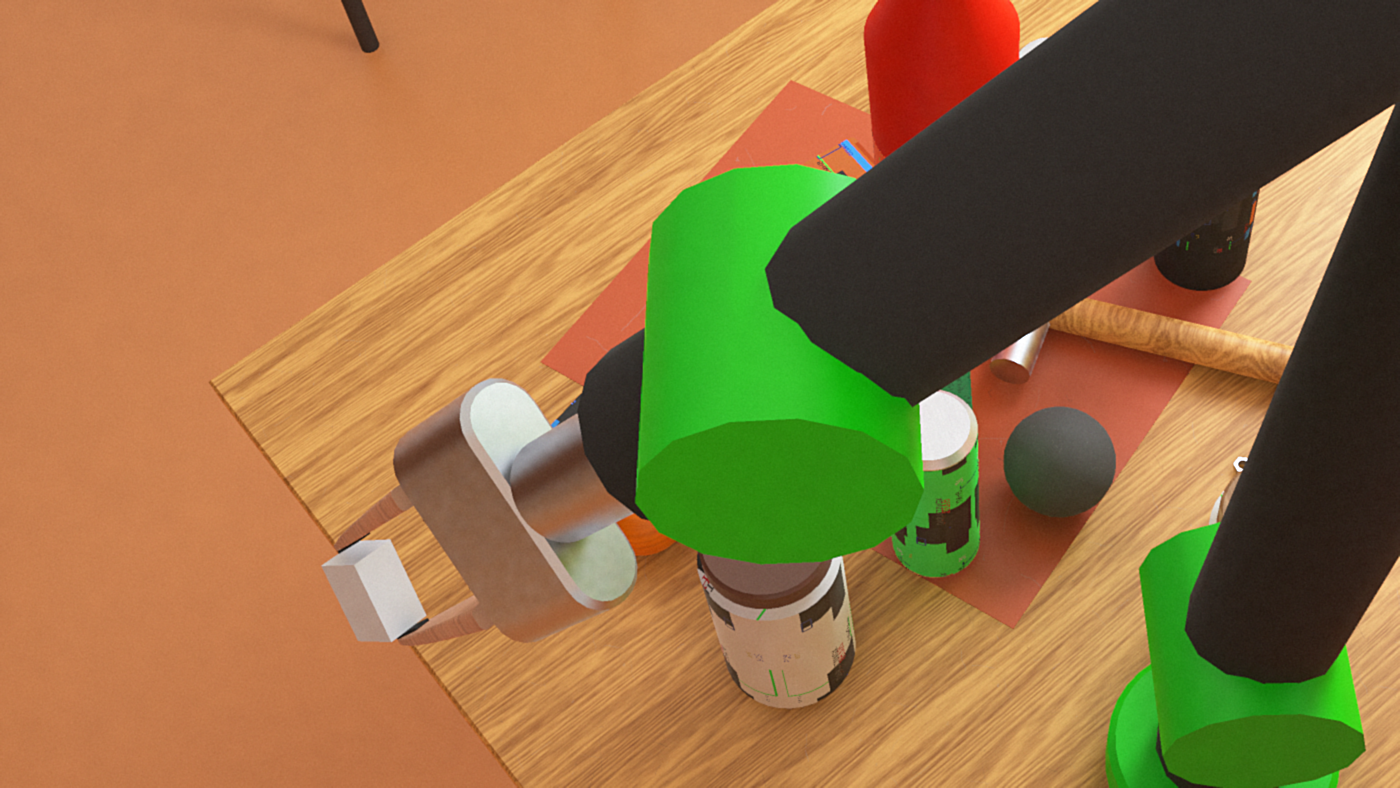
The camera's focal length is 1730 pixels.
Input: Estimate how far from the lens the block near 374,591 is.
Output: 790 mm
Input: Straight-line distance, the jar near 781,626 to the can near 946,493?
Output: 123 mm
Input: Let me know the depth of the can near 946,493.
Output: 965 mm
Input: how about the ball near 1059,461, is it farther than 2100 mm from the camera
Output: No
